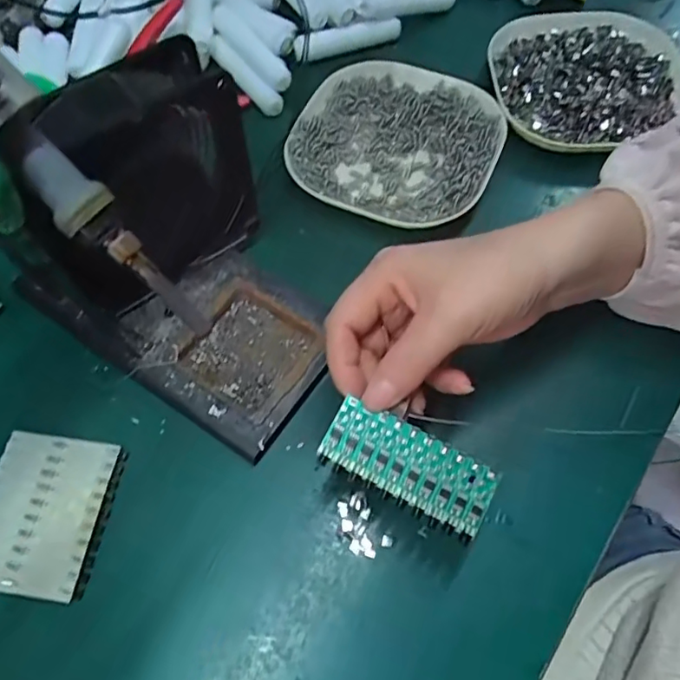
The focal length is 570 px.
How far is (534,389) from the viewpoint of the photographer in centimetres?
34.4

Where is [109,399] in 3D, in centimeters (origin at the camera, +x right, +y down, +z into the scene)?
(-13.8, 3.6, 33.9)

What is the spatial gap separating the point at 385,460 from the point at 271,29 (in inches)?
14.14

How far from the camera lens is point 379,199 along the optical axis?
39.5 cm

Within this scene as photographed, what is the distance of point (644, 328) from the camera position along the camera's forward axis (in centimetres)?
34.5

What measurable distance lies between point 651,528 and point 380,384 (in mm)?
340

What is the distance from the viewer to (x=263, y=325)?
0.352m

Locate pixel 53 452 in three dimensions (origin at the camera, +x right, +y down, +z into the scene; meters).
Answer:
(-0.160, 0.063, 0.316)

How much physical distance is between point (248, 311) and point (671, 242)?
0.781ft

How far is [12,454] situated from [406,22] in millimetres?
456

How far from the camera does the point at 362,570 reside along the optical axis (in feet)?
0.951

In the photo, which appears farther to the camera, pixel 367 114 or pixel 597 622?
pixel 367 114

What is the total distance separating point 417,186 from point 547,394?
168mm

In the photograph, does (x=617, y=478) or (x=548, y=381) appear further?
(x=548, y=381)

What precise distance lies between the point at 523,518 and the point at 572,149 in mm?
264

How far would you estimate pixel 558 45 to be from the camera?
1.507ft

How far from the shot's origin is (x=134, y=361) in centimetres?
33.4

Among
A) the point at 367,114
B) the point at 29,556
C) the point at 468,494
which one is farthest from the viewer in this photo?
the point at 367,114

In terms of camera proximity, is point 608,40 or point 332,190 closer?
point 332,190

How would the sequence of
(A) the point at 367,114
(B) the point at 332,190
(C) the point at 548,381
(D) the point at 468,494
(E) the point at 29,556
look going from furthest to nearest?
(A) the point at 367,114 > (B) the point at 332,190 > (C) the point at 548,381 > (E) the point at 29,556 > (D) the point at 468,494

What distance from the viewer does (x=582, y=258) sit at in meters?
0.276

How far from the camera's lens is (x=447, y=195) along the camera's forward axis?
1.264 ft

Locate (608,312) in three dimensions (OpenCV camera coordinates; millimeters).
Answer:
(163, -17, 344)
